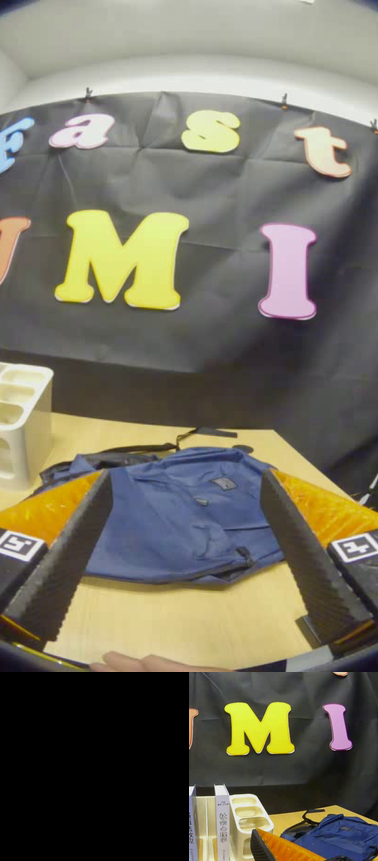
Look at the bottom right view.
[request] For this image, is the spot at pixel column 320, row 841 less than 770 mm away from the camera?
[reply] yes
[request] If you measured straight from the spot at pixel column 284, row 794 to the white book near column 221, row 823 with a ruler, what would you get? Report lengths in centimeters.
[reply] Approximately 48.8 cm.
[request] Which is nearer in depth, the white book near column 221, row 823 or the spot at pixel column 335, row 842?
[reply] The white book near column 221, row 823, by the look of it.
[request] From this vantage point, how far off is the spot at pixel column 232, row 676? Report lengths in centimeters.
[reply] Its depth is about 75.6 cm.
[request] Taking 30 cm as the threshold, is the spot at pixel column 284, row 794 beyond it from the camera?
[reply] yes
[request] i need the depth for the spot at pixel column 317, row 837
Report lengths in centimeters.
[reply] Approximately 50.4 cm.
